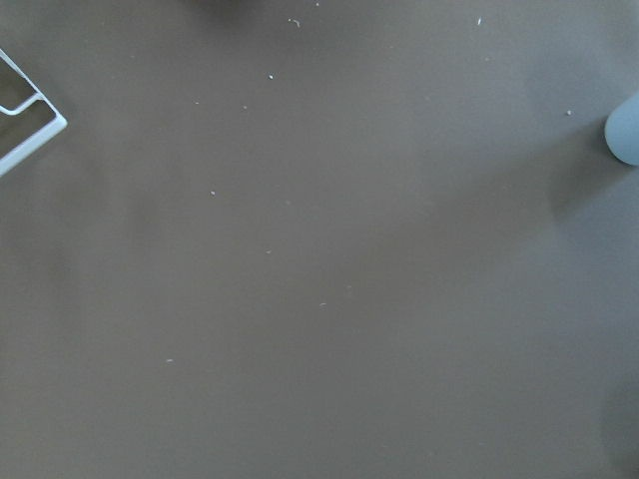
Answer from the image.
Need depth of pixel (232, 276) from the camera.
362 mm.
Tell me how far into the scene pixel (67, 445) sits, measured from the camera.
332 mm.
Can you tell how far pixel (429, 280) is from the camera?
378 mm.
